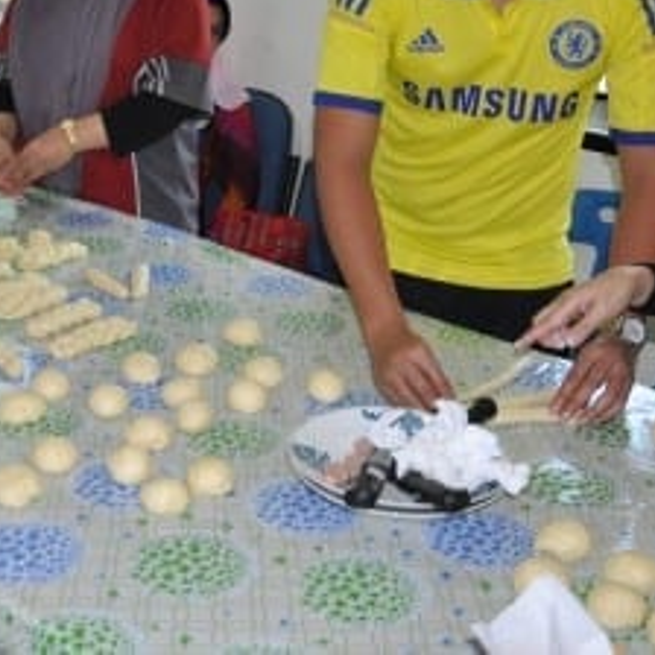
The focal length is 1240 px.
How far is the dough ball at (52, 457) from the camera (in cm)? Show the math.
Edges: (30, 455), (79, 455)
Real size ≈ 5.0 cm
Size in the image = 79 - 30 = 49 px
Depth = focal length · real size / size in the image = 1240 · 5.0 / 49 = 126.5 cm
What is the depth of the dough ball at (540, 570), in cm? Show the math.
Edges: (512, 579), (568, 573)
Real size ≈ 4.8 cm
Size in the image = √((568 - 512)² + (579 - 573)²) = 56 px
Depth = focal length · real size / size in the image = 1240 · 4.8 / 56 = 106.3 cm
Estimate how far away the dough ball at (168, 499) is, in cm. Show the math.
Edges: (140, 496), (190, 496)
Real size ≈ 4.9 cm
Size in the image = 190 - 140 = 50 px
Depth = focal length · real size / size in the image = 1240 · 4.9 / 50 = 121.5 cm
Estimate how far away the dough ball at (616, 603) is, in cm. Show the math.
Edges: (585, 605), (649, 605)
Real size ≈ 5.3 cm
Size in the image = 649 - 585 = 64 px
Depth = focal length · real size / size in the image = 1240 · 5.3 / 64 = 102.7 cm
